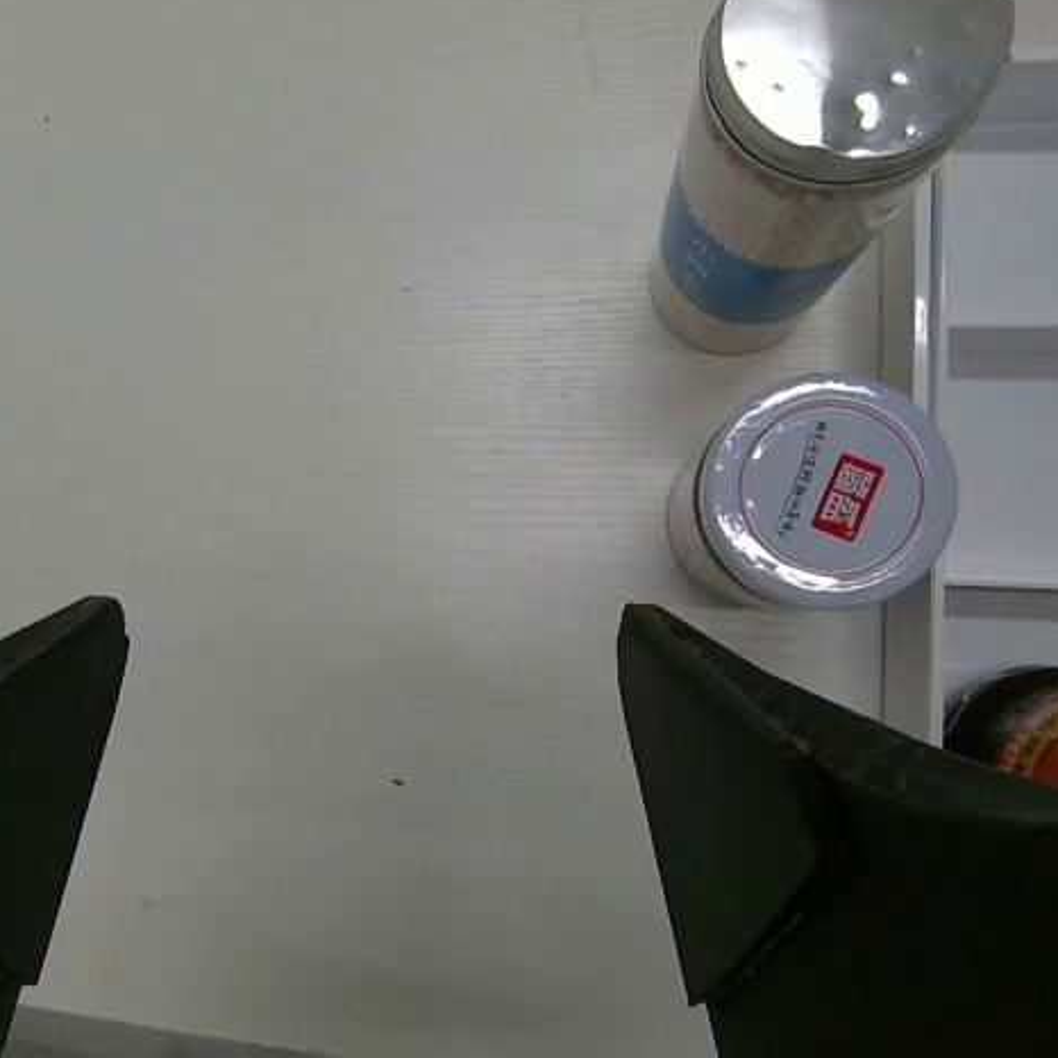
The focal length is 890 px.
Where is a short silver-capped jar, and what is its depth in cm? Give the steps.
Location: (816, 502)
Endpoints: (812, 375), (812, 607)
Size in the image = 607 - 375 = 232 px
True size: about 6.0 cm
Distance = focal length * true size / size in the image = 890 * 6.0 / 232 = 23.0 cm
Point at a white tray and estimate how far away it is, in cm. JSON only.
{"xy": [1013, 264], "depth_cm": 30.2}
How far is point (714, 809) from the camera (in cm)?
10.3
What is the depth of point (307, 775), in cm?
34.3
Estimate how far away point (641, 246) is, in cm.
33.3
